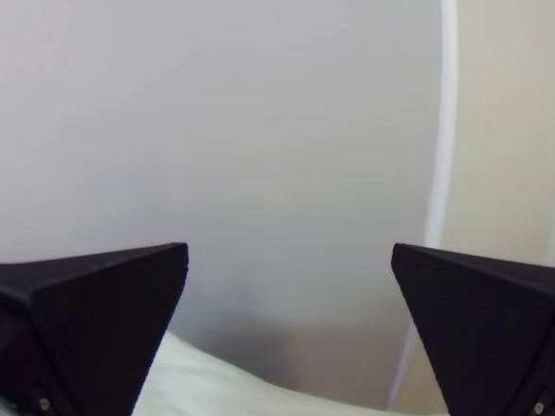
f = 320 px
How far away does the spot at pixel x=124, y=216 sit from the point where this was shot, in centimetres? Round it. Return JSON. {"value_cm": 27}
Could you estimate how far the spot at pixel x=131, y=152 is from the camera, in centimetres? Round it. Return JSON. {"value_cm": 26}
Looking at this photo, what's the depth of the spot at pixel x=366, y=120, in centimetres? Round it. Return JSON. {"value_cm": 37}
